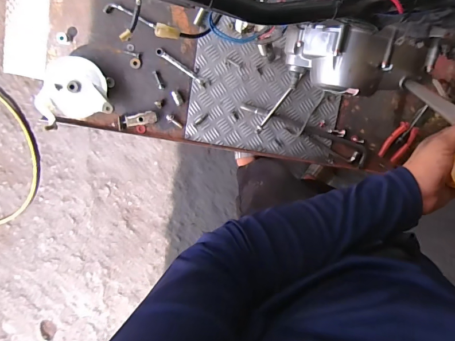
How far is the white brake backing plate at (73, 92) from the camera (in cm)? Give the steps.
Endpoints: (33, 102), (107, 82)
True span ~ 19.4 cm
Apparent span = sqrt((107 - 33)**2 + (102 - 82)**2) = 77 px
Focal length ~ 320 px
Depth = focal length * true span / apparent span = 320 * 19.4 / 77 = 80.6 cm
